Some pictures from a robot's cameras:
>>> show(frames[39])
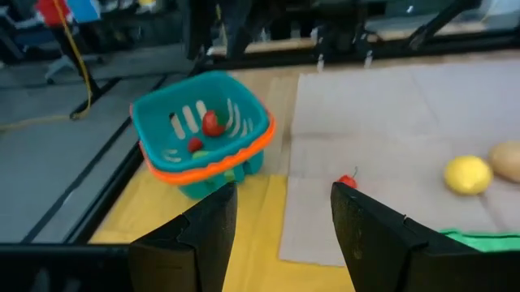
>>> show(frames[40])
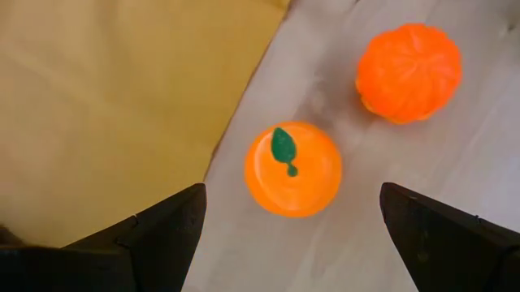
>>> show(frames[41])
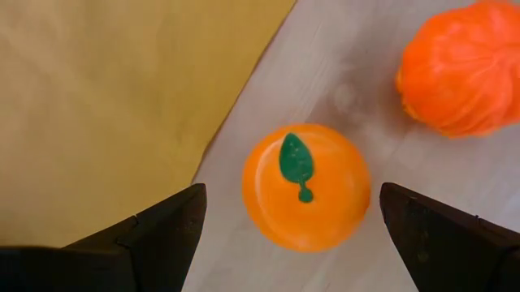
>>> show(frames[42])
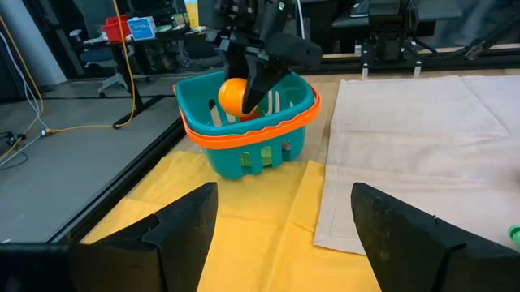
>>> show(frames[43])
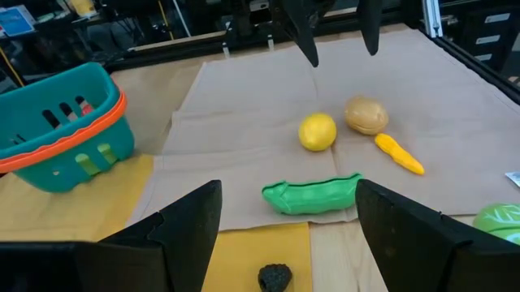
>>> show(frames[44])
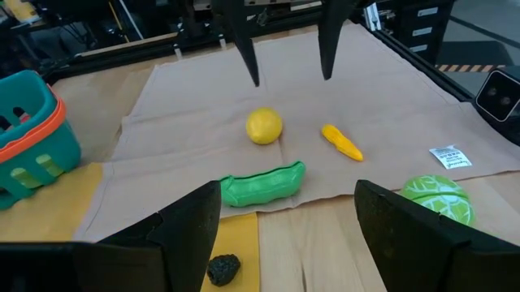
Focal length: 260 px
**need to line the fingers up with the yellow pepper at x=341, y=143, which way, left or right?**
Right.

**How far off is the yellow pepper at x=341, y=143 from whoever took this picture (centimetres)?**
29.5cm.

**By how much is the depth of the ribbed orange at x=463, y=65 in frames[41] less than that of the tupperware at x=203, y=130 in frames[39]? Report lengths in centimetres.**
37.5cm.

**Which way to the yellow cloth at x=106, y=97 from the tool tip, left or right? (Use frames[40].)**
Left.

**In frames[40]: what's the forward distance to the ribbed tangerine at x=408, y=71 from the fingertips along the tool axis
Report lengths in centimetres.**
3.4cm.

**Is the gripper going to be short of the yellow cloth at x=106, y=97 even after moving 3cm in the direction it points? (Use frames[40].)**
Yes.

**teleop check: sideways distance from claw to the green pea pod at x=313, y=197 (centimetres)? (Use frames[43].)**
3.5cm right.

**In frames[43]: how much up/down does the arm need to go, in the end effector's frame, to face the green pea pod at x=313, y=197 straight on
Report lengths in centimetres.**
6.7cm down.

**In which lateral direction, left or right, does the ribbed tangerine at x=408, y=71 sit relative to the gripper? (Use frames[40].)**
Right.

